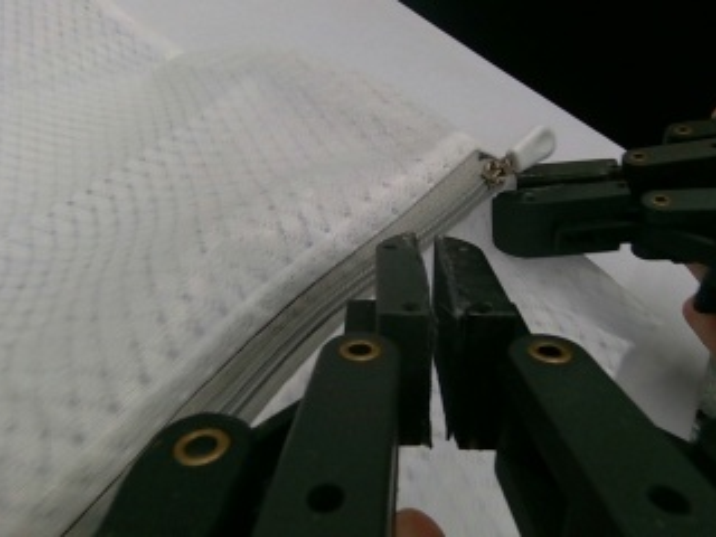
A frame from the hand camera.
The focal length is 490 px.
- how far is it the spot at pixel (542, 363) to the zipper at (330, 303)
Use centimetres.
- Around 5.8 cm.
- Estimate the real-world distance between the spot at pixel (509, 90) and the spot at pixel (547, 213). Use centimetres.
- Around 25.9 cm.
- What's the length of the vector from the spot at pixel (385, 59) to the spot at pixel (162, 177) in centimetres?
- Around 20.4 cm.
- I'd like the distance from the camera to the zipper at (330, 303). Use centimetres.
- Around 11.7 cm.
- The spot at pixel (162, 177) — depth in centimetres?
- Around 20.4 cm.
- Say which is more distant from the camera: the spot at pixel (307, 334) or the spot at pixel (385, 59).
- The spot at pixel (385, 59).
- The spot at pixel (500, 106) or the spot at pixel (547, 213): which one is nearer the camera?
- The spot at pixel (547, 213).
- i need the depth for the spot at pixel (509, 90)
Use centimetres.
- Around 37.0 cm.
